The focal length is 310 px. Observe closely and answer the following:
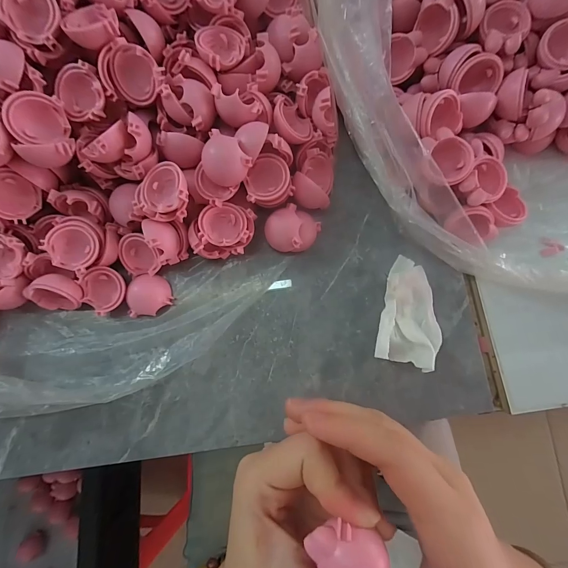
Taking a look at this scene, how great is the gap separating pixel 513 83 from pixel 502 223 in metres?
0.085

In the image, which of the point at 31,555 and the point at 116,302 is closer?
the point at 116,302

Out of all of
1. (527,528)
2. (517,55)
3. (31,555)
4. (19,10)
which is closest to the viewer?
(19,10)

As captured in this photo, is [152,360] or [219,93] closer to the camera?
[219,93]

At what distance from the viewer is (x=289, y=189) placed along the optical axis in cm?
20.2

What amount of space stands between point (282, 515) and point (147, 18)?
0.935 ft

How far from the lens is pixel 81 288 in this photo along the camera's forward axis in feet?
0.675

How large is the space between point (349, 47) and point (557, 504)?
4.332ft

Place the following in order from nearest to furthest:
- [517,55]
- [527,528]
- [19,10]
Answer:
[19,10] < [517,55] < [527,528]

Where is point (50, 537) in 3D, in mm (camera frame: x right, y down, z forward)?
(-325, 353, 433)

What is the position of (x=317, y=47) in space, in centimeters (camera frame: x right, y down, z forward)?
(2.2, -15.1, 19.8)

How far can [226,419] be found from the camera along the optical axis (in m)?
0.204

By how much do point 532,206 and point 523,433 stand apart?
106.7cm

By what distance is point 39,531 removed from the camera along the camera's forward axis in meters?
0.435

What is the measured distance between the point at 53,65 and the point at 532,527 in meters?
1.464

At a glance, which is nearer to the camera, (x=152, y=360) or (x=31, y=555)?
(x=152, y=360)

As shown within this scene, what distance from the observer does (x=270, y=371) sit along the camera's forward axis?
0.685 feet

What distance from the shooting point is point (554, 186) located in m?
0.225

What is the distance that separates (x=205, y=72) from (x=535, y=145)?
23.4cm

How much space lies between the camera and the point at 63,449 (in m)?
0.200

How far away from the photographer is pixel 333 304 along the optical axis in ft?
0.710

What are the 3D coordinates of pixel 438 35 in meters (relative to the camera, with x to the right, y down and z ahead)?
(0.100, -0.162, 0.202)

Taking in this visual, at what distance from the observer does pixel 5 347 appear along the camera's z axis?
209 mm
